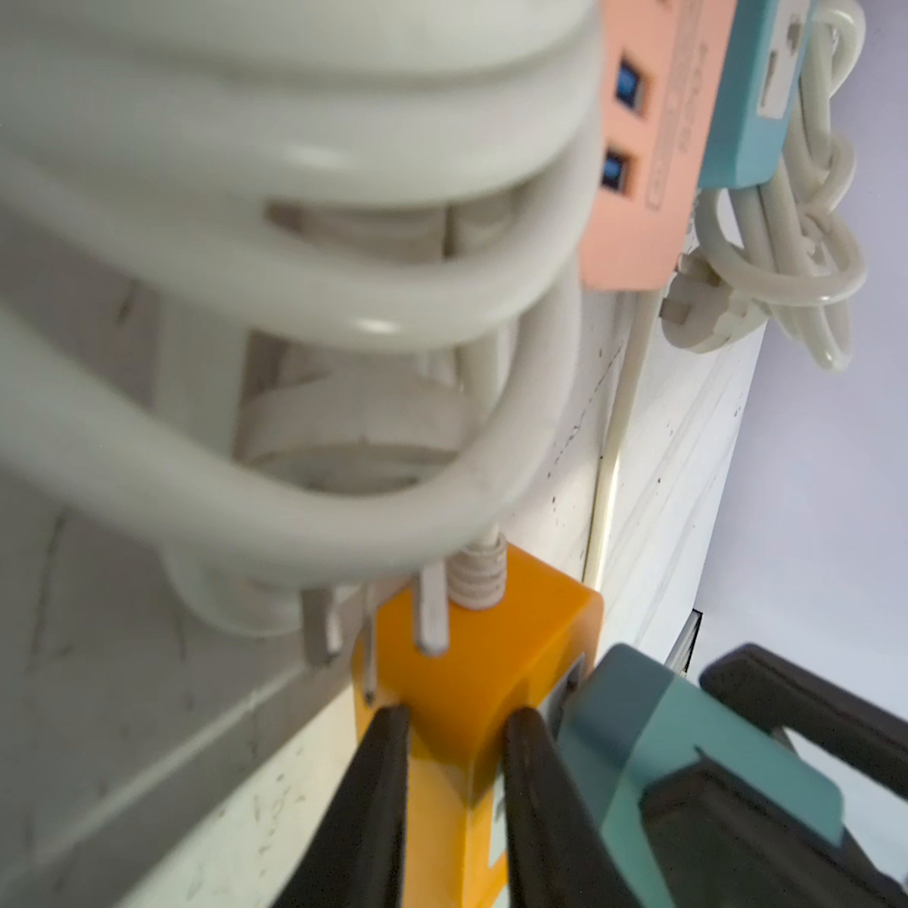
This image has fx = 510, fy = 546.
depth reading for the orange power strip at column 667, row 39	7.4cm.
planar fingertip move to the orange power strip at column 667, row 39	Right 3.0cm, up 10.4cm.
